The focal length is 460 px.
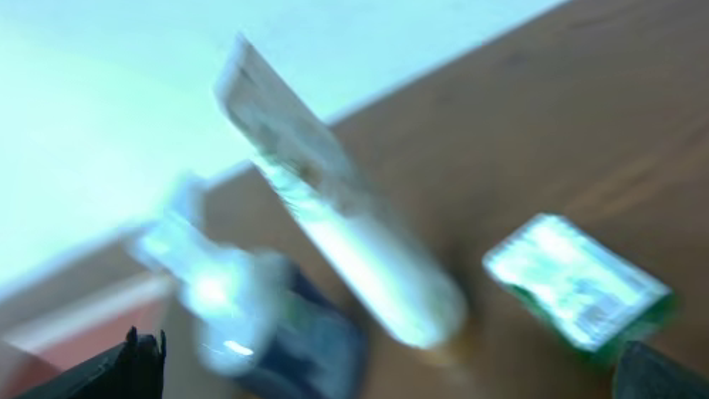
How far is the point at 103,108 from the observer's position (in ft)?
2.15

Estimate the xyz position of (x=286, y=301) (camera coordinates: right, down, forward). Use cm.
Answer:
(-3.8, 5.8, 26.2)

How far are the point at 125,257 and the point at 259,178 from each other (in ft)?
0.77

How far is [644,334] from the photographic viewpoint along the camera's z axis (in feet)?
0.74

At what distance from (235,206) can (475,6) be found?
39.4 cm

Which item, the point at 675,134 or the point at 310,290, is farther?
the point at 675,134

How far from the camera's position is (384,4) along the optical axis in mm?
564

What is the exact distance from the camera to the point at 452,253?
345 mm

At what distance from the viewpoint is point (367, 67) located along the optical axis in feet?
2.00

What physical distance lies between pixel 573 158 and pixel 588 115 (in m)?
0.05

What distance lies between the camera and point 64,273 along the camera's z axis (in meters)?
0.78

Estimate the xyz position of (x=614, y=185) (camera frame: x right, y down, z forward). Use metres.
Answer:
(0.181, -0.010, 0.307)

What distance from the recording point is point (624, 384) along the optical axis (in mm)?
85

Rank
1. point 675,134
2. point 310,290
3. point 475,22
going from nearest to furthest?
point 310,290
point 675,134
point 475,22

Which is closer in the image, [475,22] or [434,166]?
[434,166]

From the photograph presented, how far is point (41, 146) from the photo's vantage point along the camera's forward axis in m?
0.69

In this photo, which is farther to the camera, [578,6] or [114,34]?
[114,34]

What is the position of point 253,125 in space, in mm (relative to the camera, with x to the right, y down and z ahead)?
(-38, -28, 178)

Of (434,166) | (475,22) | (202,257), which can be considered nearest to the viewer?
(202,257)

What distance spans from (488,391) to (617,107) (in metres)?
0.26

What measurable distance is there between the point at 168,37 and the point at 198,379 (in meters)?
0.44

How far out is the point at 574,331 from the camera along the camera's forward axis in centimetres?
22.2

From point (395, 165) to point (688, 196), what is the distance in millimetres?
265
